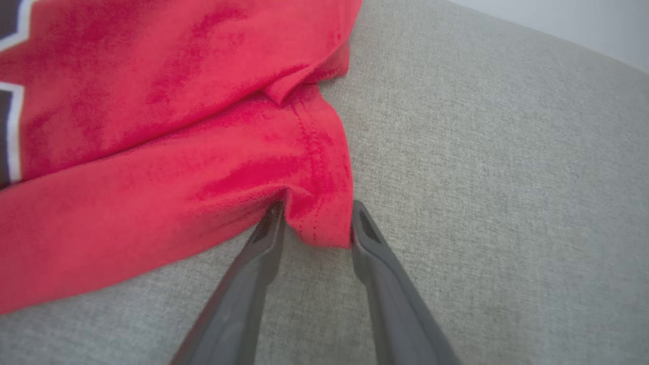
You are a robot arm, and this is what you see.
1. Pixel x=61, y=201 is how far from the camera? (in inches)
around 3.5 in
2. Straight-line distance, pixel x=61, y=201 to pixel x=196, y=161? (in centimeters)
around 5.1 cm
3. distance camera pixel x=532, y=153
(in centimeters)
around 13.9 cm
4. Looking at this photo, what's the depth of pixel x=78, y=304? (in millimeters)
around 85 mm
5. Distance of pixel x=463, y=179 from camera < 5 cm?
no
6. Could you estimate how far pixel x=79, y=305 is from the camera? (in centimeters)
around 8.5 cm
